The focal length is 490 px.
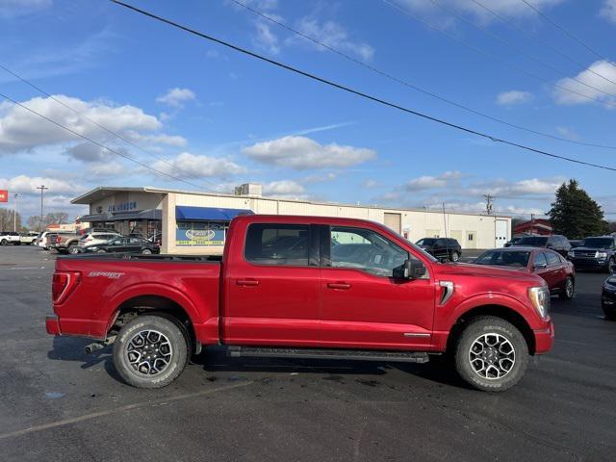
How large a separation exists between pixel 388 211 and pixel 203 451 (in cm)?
5254

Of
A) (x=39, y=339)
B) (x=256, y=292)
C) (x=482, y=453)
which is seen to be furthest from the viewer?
(x=39, y=339)

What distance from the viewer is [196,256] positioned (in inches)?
249

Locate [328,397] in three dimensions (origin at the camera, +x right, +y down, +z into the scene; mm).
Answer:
(217, 1743, 5125)

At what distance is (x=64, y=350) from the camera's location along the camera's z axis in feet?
23.0

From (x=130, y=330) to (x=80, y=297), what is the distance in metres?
0.66

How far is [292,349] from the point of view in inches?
211

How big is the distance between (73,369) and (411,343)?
4.16m

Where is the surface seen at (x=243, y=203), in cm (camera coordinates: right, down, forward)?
(-585, -247, 4394)

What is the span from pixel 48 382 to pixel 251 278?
2.66m

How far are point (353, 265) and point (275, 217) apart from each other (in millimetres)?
1068

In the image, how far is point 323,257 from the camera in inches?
213

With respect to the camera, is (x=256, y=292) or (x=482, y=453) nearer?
(x=482, y=453)

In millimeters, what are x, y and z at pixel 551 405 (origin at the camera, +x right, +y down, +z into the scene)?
(2475, 1779, 4973)

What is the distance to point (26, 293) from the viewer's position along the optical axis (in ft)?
44.3

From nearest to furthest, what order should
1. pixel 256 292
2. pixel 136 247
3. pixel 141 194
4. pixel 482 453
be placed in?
1. pixel 482 453
2. pixel 256 292
3. pixel 136 247
4. pixel 141 194

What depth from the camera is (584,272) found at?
24.6m

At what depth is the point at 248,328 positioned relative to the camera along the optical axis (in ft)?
17.4

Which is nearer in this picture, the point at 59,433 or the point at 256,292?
the point at 59,433

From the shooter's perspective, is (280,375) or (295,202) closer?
(280,375)

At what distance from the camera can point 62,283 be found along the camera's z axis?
5.40 metres

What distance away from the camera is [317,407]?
15.8ft

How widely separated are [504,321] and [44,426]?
4.70 metres
